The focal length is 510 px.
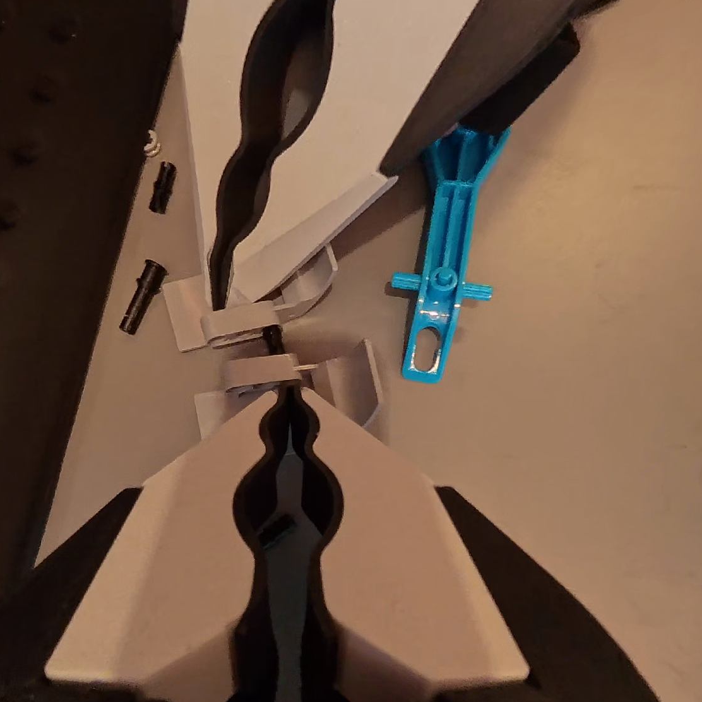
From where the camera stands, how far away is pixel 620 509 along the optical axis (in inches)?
5.79

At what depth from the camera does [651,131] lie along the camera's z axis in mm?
187

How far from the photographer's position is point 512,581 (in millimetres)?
75

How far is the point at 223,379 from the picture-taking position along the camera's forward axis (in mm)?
157

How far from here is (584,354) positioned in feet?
0.532

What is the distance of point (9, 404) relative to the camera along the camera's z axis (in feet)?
0.443

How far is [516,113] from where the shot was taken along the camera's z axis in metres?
0.149

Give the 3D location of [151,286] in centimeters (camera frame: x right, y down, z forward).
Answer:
(-6.5, -1.9, 16.3)

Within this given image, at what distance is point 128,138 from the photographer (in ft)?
0.569

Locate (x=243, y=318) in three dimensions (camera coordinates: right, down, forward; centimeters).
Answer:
(-3.3, -0.8, 15.2)

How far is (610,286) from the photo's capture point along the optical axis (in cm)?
16.9
